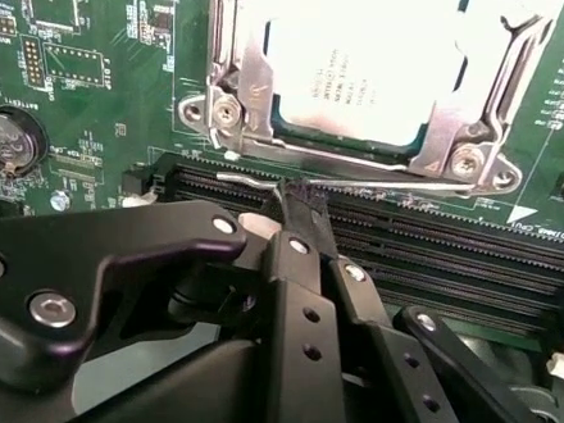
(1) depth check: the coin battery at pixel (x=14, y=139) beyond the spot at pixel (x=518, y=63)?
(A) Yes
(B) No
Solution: (A) Yes
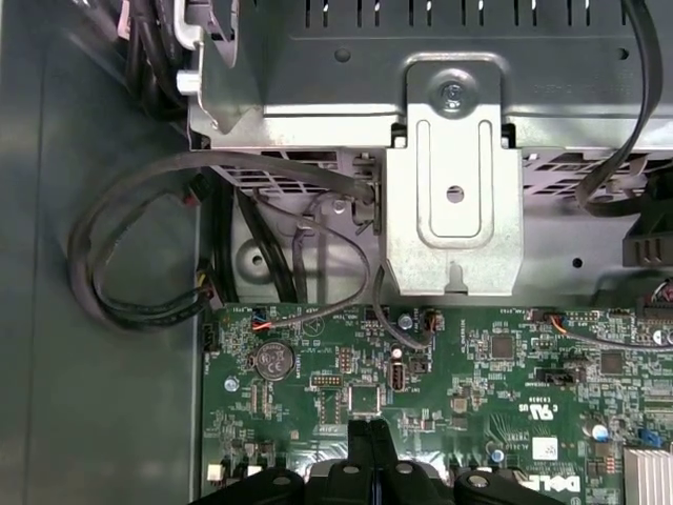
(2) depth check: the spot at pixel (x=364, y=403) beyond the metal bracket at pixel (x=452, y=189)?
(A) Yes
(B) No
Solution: (A) Yes
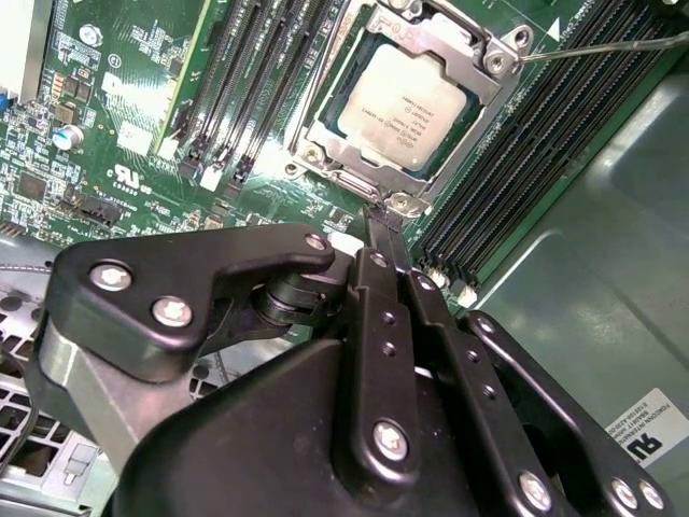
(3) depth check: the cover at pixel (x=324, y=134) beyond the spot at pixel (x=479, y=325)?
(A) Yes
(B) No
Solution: (A) Yes
